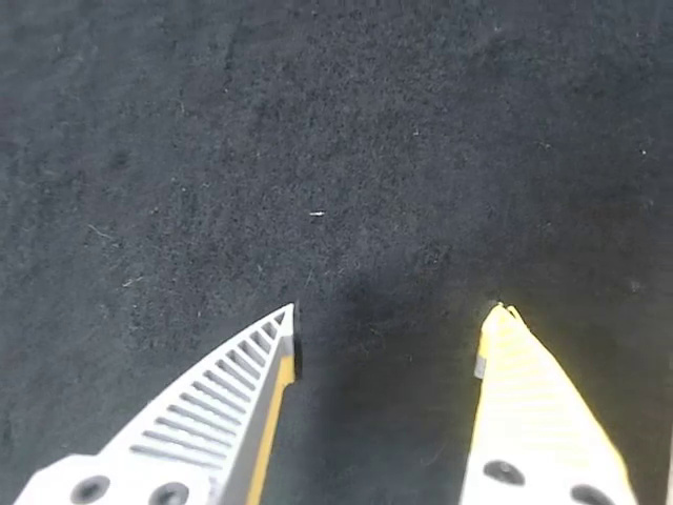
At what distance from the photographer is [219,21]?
16.1 cm

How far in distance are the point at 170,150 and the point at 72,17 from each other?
2.30 inches

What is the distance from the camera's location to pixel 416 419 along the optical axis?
145 mm

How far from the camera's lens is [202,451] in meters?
0.081

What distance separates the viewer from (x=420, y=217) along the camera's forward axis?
0.152 m

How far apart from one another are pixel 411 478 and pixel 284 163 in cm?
10.4

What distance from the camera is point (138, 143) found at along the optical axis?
0.513ft

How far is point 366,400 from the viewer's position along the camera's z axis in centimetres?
14.6

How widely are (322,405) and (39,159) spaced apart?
12.0 centimetres

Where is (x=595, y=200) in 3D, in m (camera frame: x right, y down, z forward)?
(0.086, -0.015, 0.153)

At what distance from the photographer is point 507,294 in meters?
0.149

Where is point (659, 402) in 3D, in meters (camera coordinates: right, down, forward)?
(0.102, 0.047, 0.145)

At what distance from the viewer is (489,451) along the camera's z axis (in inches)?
3.12

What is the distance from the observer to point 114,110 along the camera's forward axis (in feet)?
0.518

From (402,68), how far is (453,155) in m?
0.034

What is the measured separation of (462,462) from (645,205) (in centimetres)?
9.9

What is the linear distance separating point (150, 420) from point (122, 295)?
0.073m

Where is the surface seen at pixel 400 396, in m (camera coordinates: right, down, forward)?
(0.023, 0.046, 0.146)
